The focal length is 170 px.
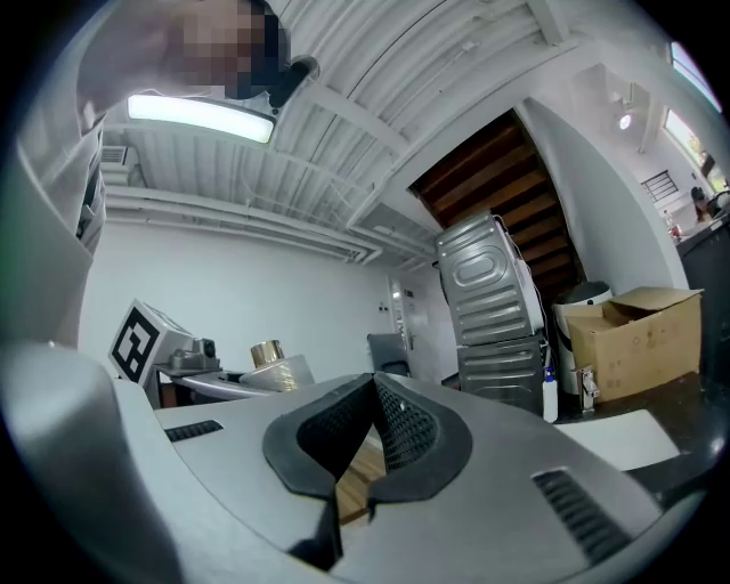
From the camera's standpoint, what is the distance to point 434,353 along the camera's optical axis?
2.909 metres

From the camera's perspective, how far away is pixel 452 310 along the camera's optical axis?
1083 mm

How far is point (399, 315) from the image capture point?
273.6 centimetres

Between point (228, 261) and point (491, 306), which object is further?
point (228, 261)

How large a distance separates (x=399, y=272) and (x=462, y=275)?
6.963ft

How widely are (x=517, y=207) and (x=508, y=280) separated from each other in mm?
1255

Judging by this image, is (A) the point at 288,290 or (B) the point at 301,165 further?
(A) the point at 288,290

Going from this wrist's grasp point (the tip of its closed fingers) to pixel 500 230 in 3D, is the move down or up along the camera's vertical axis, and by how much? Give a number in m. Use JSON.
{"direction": "up", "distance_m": 0.412}

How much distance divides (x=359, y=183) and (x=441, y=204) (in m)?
0.917

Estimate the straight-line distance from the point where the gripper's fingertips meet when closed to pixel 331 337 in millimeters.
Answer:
1982

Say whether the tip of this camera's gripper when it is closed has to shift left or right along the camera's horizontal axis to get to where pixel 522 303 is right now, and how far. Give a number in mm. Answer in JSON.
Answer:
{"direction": "right", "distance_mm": 816}

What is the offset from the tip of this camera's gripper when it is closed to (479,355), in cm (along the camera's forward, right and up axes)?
(78.8, 65.1, -34.1)

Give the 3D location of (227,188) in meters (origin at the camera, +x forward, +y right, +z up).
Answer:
(1.382, -1.568, 1.096)

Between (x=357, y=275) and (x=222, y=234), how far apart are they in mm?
1853

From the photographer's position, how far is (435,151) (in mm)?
1147

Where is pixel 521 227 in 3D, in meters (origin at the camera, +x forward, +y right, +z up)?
(1.501, 1.678, 0.695)

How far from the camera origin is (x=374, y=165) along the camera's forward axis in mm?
1494

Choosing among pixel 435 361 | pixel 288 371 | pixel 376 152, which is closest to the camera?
pixel 288 371

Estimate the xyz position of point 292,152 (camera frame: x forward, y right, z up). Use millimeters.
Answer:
(1228, -716, 1241)

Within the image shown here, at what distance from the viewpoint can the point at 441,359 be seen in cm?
301.1

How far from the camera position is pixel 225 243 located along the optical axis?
61.39 inches

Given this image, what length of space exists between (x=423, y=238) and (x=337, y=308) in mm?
1843

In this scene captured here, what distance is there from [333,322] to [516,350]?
1.814 meters

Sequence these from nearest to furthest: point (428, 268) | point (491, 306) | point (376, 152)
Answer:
point (491, 306) < point (376, 152) < point (428, 268)

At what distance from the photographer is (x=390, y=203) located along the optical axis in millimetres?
1716

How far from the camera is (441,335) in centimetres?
321.6

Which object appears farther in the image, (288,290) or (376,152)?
(288,290)
